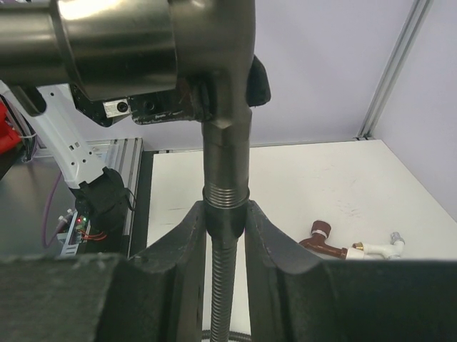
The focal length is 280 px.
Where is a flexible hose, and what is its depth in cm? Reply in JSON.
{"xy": [224, 256], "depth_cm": 14.1}
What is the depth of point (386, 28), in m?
0.706
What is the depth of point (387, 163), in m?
0.782
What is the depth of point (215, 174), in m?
0.115
